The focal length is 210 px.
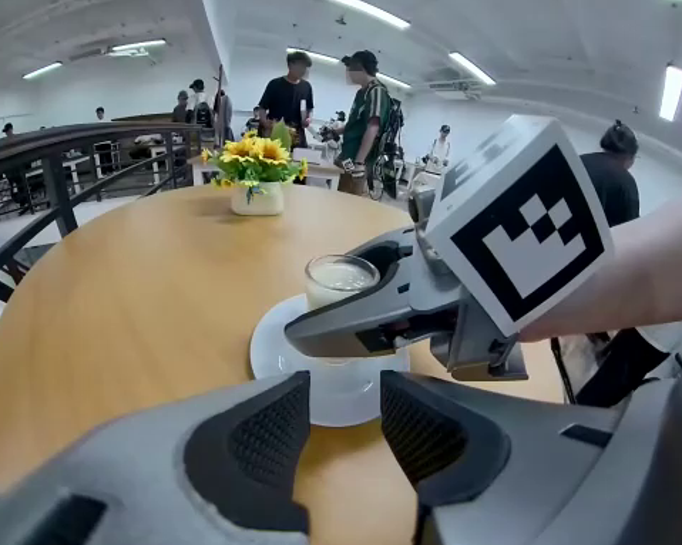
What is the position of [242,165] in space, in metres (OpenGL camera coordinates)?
(-0.193, 0.208, -0.373)

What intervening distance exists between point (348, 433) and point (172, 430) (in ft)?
0.461

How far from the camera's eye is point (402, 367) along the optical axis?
0.184 meters

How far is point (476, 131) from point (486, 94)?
0.915m

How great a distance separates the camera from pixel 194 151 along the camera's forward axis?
224.3 centimetres

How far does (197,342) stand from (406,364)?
20.0cm

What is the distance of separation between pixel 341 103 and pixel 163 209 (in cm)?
582.8

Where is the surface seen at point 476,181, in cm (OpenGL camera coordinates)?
(6.6, 4.5, -9.0)

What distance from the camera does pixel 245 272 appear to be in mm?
286

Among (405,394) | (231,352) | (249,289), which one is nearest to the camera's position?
(405,394)

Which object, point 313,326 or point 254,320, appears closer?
point 313,326

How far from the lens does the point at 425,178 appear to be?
3005 millimetres

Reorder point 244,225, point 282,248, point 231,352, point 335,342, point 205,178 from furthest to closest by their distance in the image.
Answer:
point 205,178
point 244,225
point 282,248
point 231,352
point 335,342

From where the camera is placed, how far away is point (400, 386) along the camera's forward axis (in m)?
0.066

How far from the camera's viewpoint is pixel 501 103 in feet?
11.184

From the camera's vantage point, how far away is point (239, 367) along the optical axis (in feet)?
0.558

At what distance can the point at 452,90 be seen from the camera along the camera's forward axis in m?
3.968

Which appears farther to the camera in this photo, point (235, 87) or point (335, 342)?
point (235, 87)

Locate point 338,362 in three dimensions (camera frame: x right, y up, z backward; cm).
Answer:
(-0.3, -7.7, -17.7)

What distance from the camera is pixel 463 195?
92 millimetres

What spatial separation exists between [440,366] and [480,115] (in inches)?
244.67

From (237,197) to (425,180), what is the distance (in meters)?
3.238
